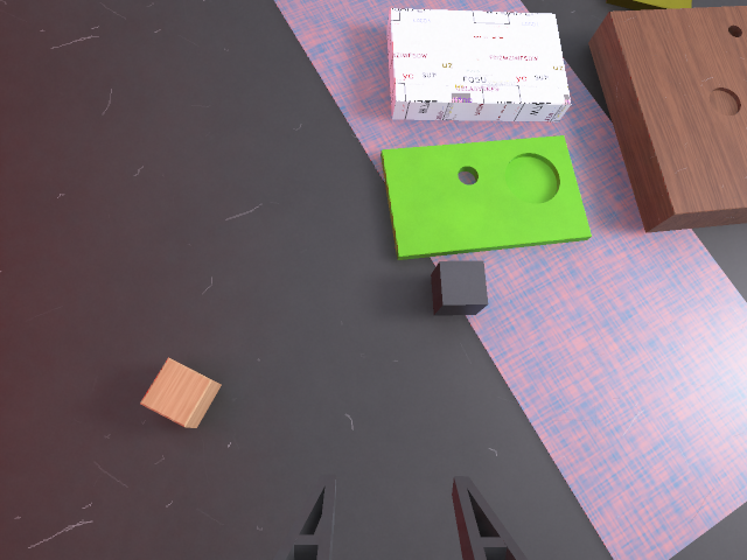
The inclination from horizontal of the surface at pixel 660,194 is 90°.
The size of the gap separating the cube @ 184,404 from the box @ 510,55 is 0.246 metres.
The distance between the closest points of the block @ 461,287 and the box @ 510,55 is 0.134 metres.
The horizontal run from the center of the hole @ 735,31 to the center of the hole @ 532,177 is 0.221 metres.
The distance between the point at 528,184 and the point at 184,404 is 0.301 metres.
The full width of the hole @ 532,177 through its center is 0.045 metres.
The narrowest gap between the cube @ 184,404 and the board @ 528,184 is 0.154 metres.
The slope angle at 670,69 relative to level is 0°.
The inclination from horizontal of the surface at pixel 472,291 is 0°.
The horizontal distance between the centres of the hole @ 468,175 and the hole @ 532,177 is 0.052 metres.
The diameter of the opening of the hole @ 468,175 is 0.017 metres.
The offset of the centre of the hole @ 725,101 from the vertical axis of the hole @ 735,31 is 0.075 metres.
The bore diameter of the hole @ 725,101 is 0.026 metres.
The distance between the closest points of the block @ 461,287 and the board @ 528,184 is 0.014 metres.
